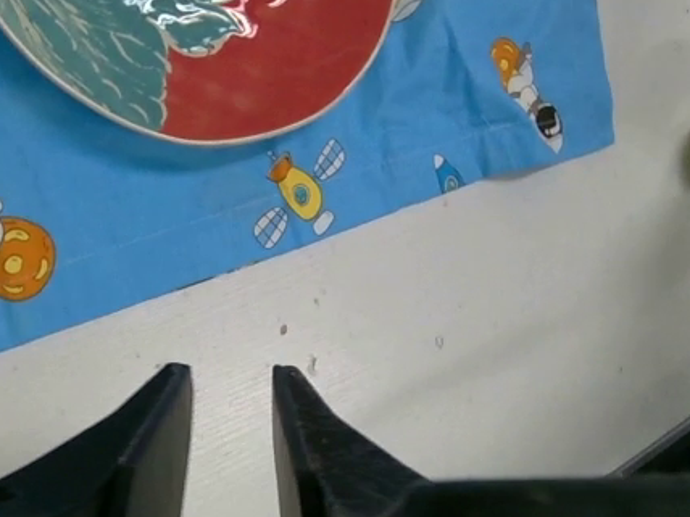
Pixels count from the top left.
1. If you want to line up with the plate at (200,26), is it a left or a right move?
left
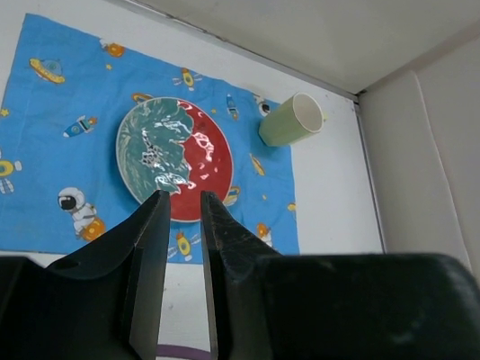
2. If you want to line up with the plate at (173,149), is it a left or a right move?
left
